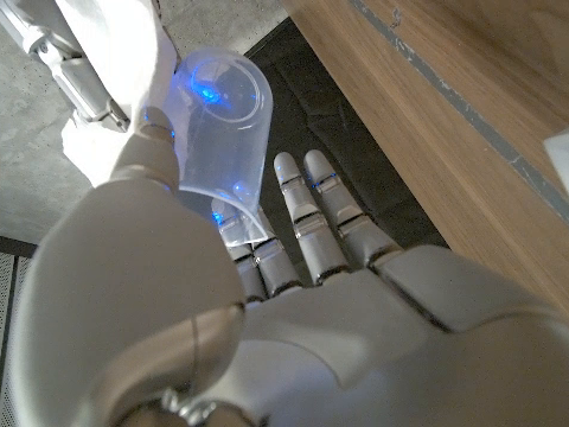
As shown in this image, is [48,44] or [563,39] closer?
[48,44]

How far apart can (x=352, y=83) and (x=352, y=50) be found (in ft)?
0.27

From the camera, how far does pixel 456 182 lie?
35.7 centimetres

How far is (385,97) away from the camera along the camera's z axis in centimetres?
43.9

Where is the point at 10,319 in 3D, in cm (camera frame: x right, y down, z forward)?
(-110.3, 39.2, 91.7)

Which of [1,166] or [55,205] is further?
[55,205]

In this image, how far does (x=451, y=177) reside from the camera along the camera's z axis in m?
0.36

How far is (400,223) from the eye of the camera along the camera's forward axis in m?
0.52

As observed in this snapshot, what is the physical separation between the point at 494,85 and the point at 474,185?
0.12 m

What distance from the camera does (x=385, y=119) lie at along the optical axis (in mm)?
480

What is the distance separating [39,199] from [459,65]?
1.35 metres

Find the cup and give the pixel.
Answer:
(222, 125)

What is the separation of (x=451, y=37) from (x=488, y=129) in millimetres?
82

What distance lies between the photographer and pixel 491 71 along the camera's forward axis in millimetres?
231

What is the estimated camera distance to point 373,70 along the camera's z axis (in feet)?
1.43

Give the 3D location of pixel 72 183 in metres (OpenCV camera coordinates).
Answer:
(-0.857, -0.113, 0.968)

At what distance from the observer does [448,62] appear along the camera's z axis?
10.63 inches

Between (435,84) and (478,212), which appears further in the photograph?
(478,212)
